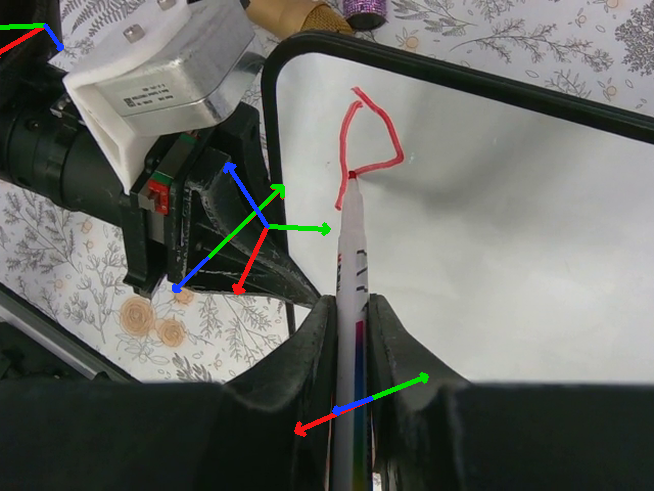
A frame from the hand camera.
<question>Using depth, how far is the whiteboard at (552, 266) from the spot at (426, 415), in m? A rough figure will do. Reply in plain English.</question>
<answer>Straight-line distance, the whiteboard at (552, 266) to the spot at (426, 415): 0.15 m.</answer>
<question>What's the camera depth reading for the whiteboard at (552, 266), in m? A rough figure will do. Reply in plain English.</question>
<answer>The whiteboard at (552, 266) has a depth from the camera of 0.17 m.</answer>
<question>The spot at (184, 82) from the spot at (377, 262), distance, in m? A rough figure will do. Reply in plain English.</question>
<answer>As the crow flies, the spot at (184, 82) to the spot at (377, 262) is 0.12 m.</answer>
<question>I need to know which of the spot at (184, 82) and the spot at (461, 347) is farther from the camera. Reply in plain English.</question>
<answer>Checking the spot at (184, 82) against the spot at (461, 347), the farther from the camera turns out to be the spot at (461, 347).</answer>
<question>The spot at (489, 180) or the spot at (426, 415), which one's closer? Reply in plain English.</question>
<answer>Comparing how far the spot at (426, 415) and the spot at (489, 180) are from the camera, the nearer is the spot at (426, 415).</answer>
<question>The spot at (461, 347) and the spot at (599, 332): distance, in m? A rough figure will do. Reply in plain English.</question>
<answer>The Euclidean distance from the spot at (461, 347) to the spot at (599, 332) measures 0.08 m.</answer>
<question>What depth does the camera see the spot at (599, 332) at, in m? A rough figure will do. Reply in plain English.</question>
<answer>From the viewpoint of this photo, the spot at (599, 332) is 0.19 m away.</answer>
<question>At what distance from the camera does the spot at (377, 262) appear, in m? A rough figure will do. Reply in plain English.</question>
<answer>The scene depth at the spot at (377, 262) is 0.22 m.</answer>
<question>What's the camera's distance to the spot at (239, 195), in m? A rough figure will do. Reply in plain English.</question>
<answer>From the lens, the spot at (239, 195) is about 0.21 m away.</answer>
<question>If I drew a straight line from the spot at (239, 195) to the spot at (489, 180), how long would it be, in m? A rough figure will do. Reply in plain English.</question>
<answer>The spot at (239, 195) and the spot at (489, 180) are 0.11 m apart.</answer>
